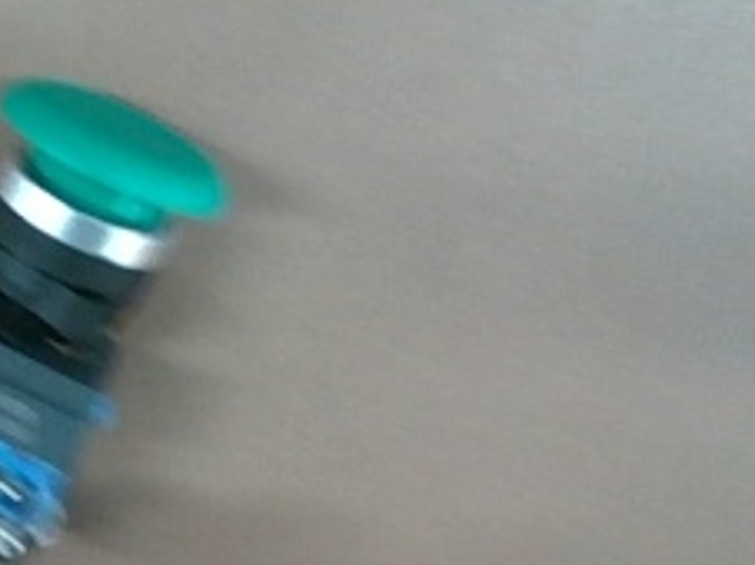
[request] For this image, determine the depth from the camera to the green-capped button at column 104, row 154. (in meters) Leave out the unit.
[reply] 0.195
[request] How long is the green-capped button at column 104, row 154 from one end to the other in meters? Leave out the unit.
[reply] 0.037
